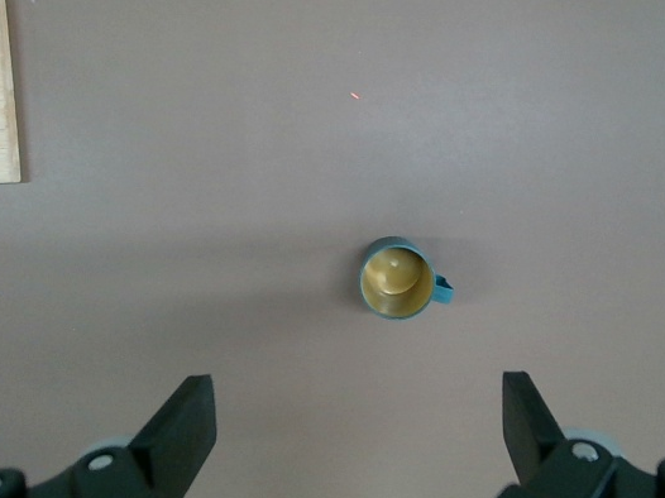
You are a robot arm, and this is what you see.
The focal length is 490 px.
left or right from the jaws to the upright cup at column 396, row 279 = Right
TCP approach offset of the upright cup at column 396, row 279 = 0.44 m
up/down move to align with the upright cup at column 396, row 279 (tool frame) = 0.09 m down
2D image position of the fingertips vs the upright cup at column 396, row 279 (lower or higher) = Lower
